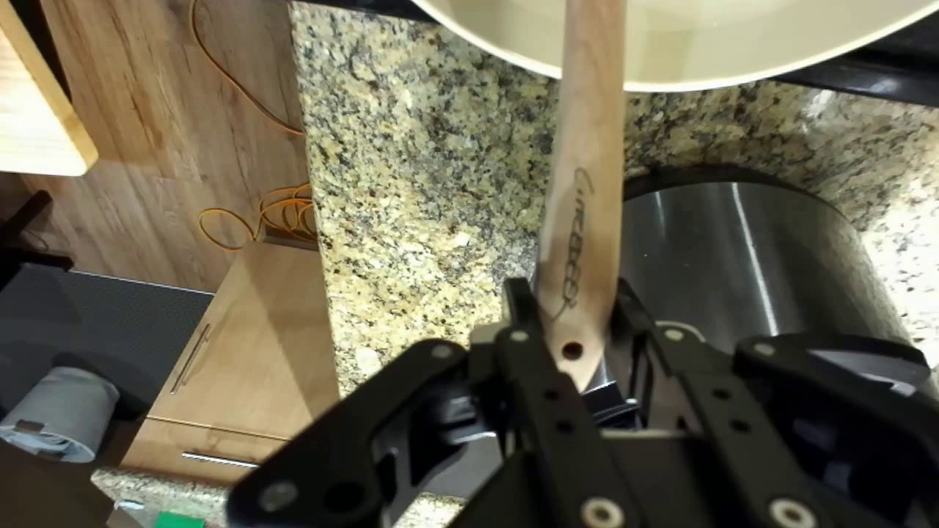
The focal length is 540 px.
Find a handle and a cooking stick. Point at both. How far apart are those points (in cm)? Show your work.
Handle: pixel (177, 383), depth ≈ 135.6 cm
Cooking stick: pixel (578, 243), depth ≈ 14.8 cm
Offset across the image ≈ 83.1 cm
Depth offset = 135.6 − 14.8 = 120.8 cm
Total distance = √(offset across the image² + depth offset²) = √(83.1² + 120.8²) = 146.6 cm
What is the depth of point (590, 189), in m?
0.147
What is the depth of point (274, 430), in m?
1.300
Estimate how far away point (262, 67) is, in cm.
136.1
